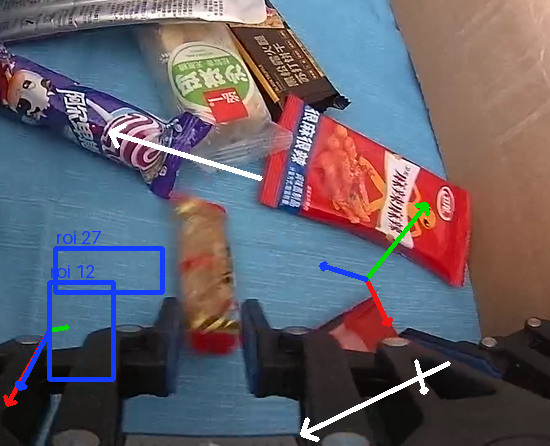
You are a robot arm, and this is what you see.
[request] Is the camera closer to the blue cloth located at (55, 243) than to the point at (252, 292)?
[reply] yes
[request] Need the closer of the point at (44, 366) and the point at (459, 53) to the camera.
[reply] the point at (44, 366)
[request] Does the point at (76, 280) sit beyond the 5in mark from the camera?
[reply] yes
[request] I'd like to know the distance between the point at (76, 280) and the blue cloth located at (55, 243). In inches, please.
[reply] 0.7in
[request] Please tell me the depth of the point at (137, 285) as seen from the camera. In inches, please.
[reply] 7.0in
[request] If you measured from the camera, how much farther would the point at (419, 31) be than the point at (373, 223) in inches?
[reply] 4.2in
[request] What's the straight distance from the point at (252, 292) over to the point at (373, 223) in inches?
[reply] 3.1in
